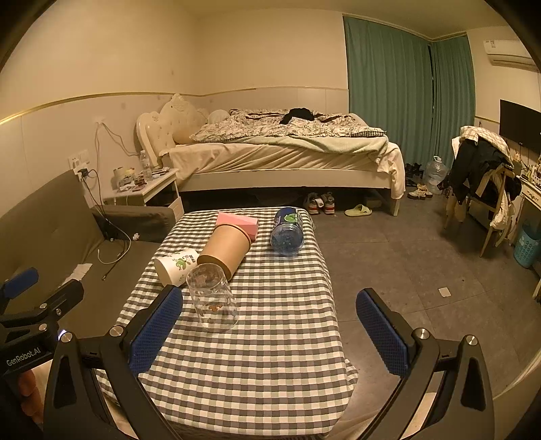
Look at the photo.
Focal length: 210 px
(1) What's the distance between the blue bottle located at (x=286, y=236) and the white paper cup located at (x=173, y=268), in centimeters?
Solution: About 23.7 cm
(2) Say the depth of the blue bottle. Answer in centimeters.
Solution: About 44.1 cm
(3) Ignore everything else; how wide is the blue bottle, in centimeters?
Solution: About 6.4 cm
